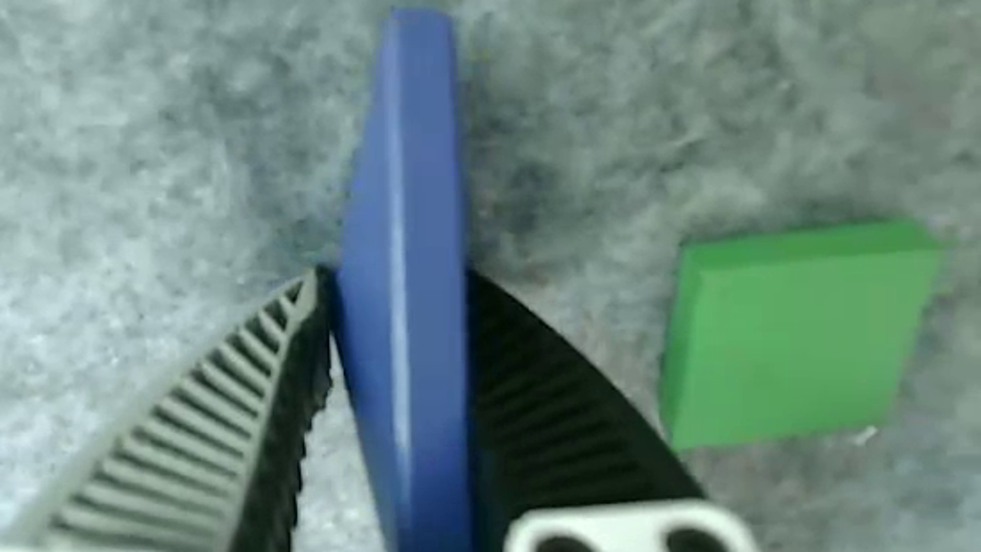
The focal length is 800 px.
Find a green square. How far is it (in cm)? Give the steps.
Position in the image: (798, 333)
Opposite edges: (667, 349), (920, 319)
Size in the image = √((920 − 667)² + (349 − 319)²) = 255 px
Actual size ≈ 3.6 cm
Distance from the camera = focal length × actual size ÷ size in the image = 800 × 3.6 ÷ 255 = 11.3 cm
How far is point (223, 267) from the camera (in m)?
0.113
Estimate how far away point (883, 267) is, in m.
0.113
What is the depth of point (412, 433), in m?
0.087
